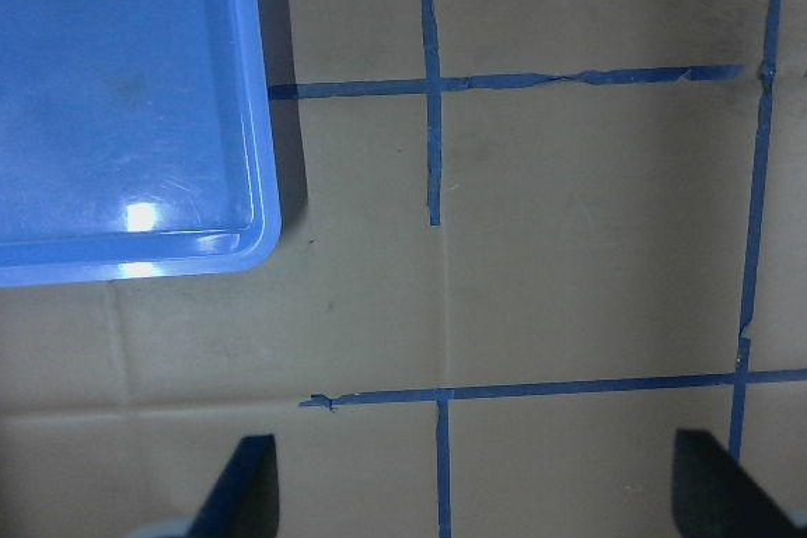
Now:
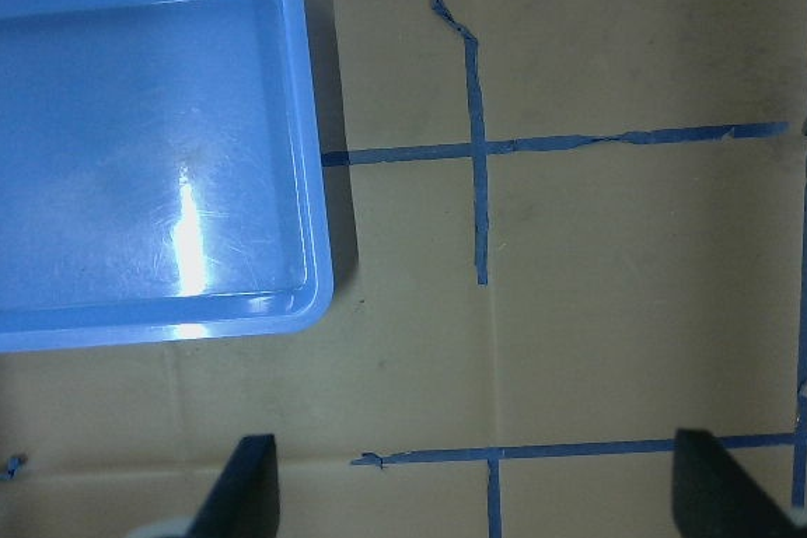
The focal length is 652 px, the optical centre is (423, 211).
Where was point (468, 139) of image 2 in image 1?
[423, 74]
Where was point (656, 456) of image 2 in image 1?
[601, 396]
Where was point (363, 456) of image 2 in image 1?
[312, 397]
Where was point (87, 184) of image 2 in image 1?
[16, 114]
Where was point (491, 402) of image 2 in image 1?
[441, 343]
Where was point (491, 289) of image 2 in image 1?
[443, 230]
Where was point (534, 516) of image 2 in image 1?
[481, 454]
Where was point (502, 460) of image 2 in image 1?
[451, 400]
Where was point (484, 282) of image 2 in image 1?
[436, 223]
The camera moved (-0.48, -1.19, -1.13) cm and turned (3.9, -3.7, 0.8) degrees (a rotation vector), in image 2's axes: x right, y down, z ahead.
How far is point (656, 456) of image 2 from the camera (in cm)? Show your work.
Match in image 1: (601, 396)
Lens distortion: small
With the camera's turn undone = (601, 396) rotated by (-3.9, 3.7, -0.8) degrees = (655, 446)
Shift in y = 446 - 456 = -10 px
Pixels from centre = 446 - 211 = 235 px
Depth = (focal length * move down - pixels from centre * move ahead) / shift = (652 * (-1.19) - 235 * (-1.13)) / (-10) = (-775.88 - (-265.55)) / (-10) = -510.33 / (-10) = 51.0 cm
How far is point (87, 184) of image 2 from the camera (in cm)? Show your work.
Match in image 1: (16, 114)
Lens distortion: small
With the camera's turn undone = (16, 114) rotated by (-3.9, 3.7, -0.8) degrees = (74, 167)
Shift in y = 167 - 184 = -17 px
Pixels from centre = 167 - 211 = -44 px
Depth = (focal length * move down - pixels from centre * move ahead) / shift = (652 * (-1.19) - (-44) * (-1.13)) / (-17) = (-775.88 - 49.72) / (-17) = -825.6 / (-17) = 48.6 cm
